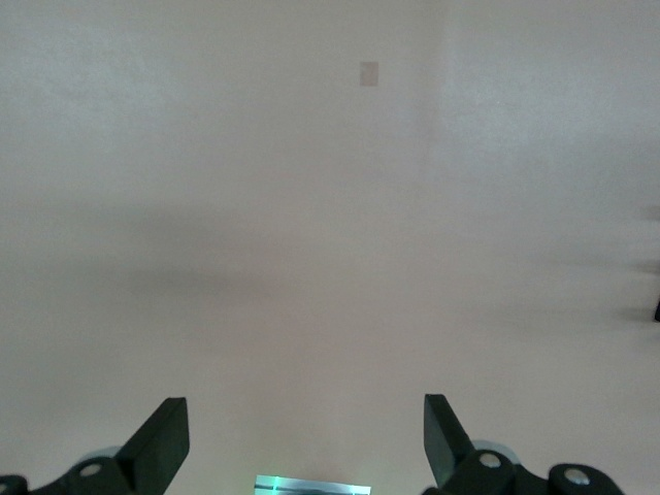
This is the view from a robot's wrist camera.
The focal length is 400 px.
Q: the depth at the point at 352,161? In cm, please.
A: I'd say 54.9 centimetres.
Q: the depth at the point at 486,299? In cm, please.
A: I'd say 59.6 centimetres.
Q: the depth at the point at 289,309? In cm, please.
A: I'd say 60.0 centimetres.
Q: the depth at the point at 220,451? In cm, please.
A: I'd say 65.8 centimetres.
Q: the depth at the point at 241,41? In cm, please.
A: I'd say 51.4 centimetres.
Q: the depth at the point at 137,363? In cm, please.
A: I'd say 62.0 centimetres.
